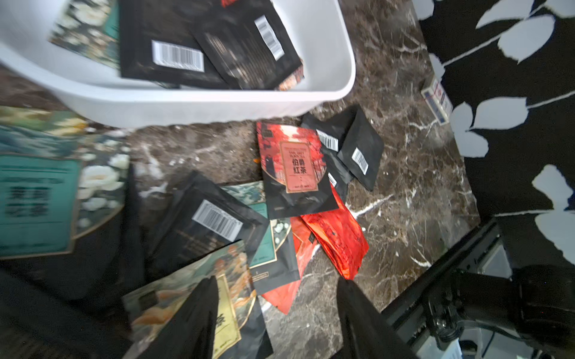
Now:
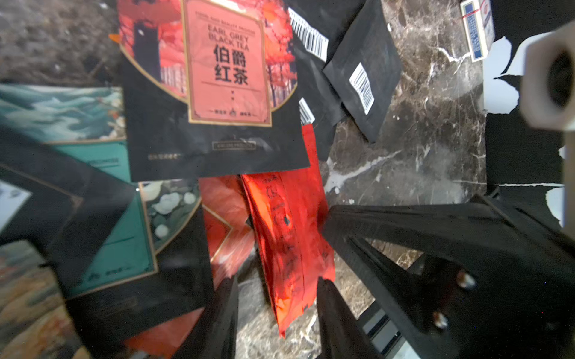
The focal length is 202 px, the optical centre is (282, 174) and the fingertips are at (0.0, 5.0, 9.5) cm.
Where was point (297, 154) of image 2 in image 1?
[331, 202]
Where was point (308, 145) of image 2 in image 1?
[336, 196]
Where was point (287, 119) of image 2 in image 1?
[324, 185]
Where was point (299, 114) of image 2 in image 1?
[329, 181]
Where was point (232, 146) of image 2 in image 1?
[303, 201]
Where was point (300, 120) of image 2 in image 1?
[330, 184]
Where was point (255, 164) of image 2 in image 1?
[313, 209]
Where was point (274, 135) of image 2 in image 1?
[319, 194]
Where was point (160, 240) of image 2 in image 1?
[277, 245]
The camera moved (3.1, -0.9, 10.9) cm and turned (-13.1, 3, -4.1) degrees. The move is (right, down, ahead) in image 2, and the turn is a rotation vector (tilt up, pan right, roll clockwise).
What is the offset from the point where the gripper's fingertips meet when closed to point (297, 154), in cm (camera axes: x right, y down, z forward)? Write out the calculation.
Match in image 1: (331, 202)
Lens distortion: small
Corrected for the turn = (331, 202) rotated by (13.1, -3, 4.1) degrees = (319, 159)
Disparity in x = 319 - 297 = 22 px
Pixels from centre = 319 - 282 = 37 px
Depth = (focal length · move right - pixels from centre · move ahead) / disparity = (202 · 3.1 - 37 · 10.9) / 22 = (626.2 - 403.3) / 22 = 222.9 / 22 = 10.1 cm
Right of the camera = (x - centre x) · depth / focal length = (297 - 282) · 10.1 / 202 = 0.8 cm
Down from the camera = (y - centre y) · depth / focal length = (154 - 174) · 10.1 / 202 = -1.0 cm
From the fingertips = (right, down, depth) - fingertips = (0.8, -1.0, 10.1) - (0.0, 5.0, 9.5) = (0.8, -6.0, 0.6) cm
Between the fingers? no
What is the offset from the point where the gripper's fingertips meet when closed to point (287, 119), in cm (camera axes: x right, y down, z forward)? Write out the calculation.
Match in image 1: (324, 185)
Lens distortion: small
Corrected for the turn = (324, 185) rotated by (13.1, -3, 4.1) degrees = (314, 141)
Disparity in x = 314 - 287 = 27 px
Pixels from centre = 314 - 282 = 32 px
Depth = (focal length · move right - pixels from centre · move ahead) / disparity = (202 · 3.1 - 32 · 10.9) / 27 = (626.2 - 348.8) / 27 = 277.4 / 27 = 10.3 cm
Right of the camera ≈ 0.3 cm
Down from the camera ≈ -2.6 cm
From the fingertips = (right, down, depth) - fingertips = (0.3, -2.6, 10.3) - (0.0, 5.0, 9.5) = (0.3, -7.6, 0.8) cm
Between the fingers? no
